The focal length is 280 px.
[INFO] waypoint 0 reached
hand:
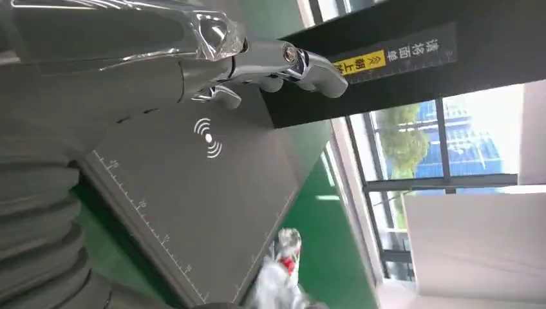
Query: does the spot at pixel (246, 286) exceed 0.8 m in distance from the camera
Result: Nope.
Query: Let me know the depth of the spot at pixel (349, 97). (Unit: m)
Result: Approx. 0.358 m.
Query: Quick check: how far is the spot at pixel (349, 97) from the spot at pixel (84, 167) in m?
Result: Approx. 0.296 m.
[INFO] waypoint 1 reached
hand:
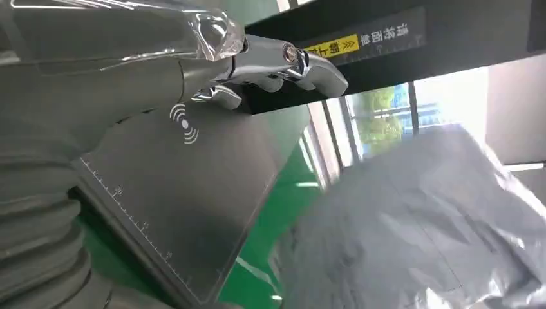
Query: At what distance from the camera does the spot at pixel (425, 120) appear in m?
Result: Approx. 1.430 m.
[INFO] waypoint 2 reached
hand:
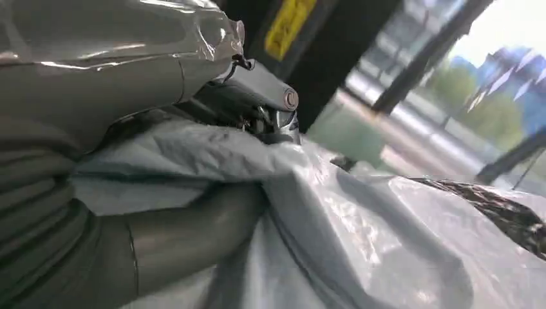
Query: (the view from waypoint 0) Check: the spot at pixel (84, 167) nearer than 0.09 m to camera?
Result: Nope.
